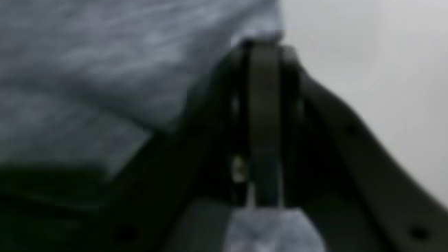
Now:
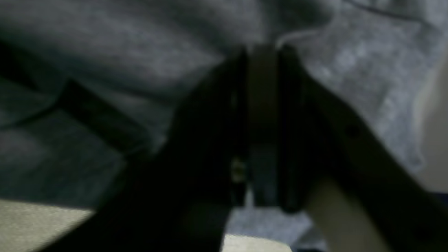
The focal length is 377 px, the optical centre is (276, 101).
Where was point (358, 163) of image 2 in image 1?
on the gripper
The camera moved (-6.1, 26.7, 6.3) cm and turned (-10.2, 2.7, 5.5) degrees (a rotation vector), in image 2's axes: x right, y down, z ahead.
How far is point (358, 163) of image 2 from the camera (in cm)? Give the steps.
Same point in image 1: it moves with the camera, so can't triangulate
Depth by eye ≈ 7.1 cm
